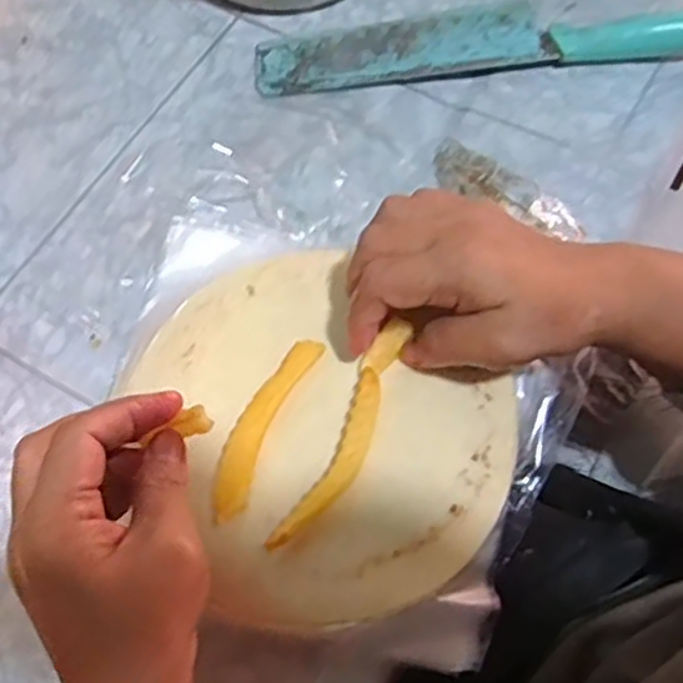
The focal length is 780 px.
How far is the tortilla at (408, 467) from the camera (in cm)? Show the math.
Edges: (254, 262), (406, 609)
True size ≈ 17.9 cm
Apparent size = √((406 - 254)² + (609 - 262)²) = 379 px
Distance = focal length · true size / apparent size = 780 · 17.9 / 379 = 36.8 cm
